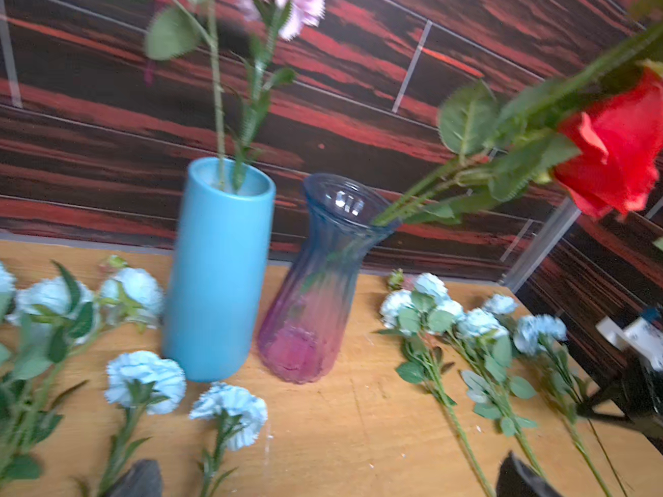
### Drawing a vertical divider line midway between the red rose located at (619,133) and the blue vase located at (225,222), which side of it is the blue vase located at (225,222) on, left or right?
left

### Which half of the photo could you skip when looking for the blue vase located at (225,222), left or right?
right

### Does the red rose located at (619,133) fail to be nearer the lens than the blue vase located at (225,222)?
no

